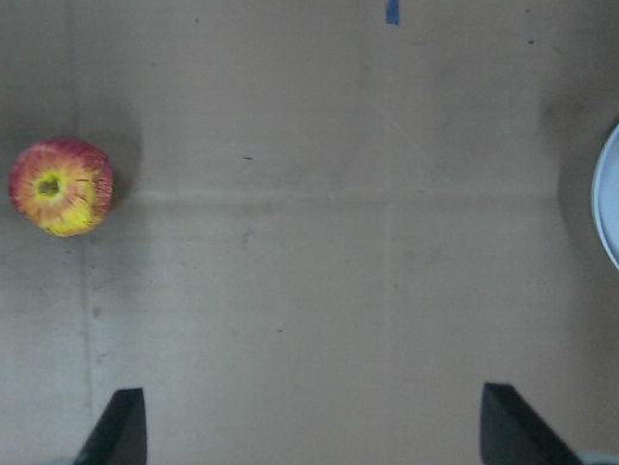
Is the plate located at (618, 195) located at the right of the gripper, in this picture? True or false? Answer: true
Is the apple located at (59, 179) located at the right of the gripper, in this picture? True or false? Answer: false
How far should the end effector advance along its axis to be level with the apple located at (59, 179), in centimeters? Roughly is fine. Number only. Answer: 22
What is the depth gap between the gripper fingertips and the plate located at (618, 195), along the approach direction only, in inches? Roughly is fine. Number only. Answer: 11
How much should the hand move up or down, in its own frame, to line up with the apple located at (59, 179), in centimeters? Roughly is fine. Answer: 5 up
